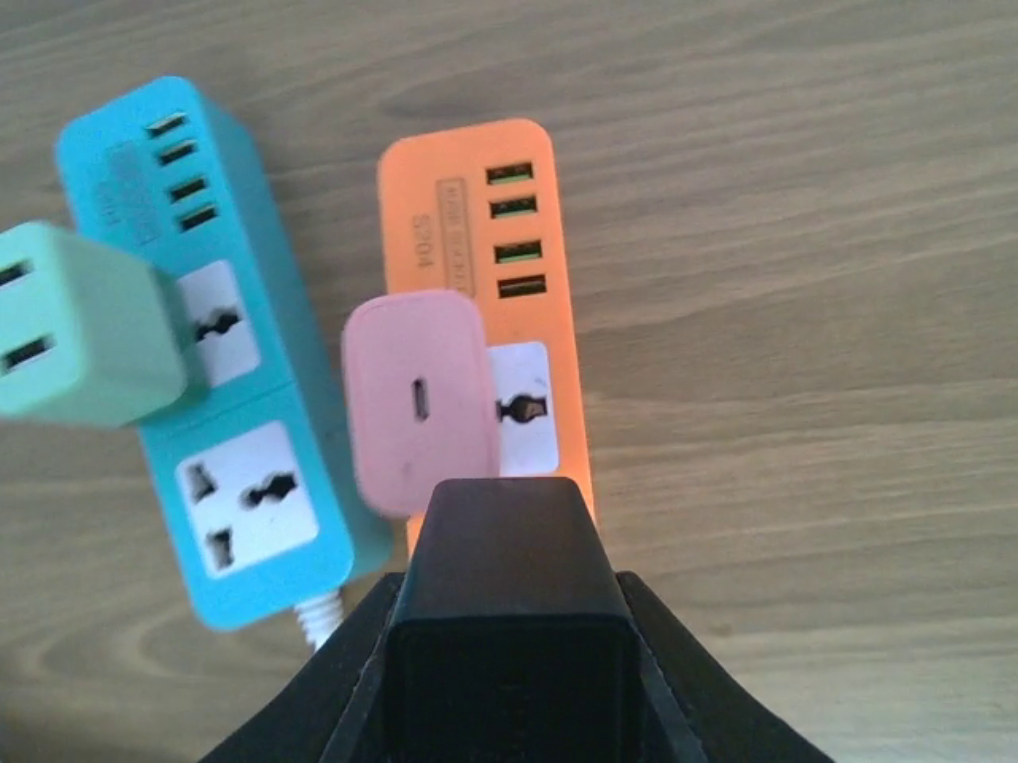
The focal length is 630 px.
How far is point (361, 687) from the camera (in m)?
0.064
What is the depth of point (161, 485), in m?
0.172
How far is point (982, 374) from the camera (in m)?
0.174
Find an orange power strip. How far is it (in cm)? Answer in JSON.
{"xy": [468, 194], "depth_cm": 16.7}
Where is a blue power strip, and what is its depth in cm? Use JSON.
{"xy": [271, 523], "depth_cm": 16.7}
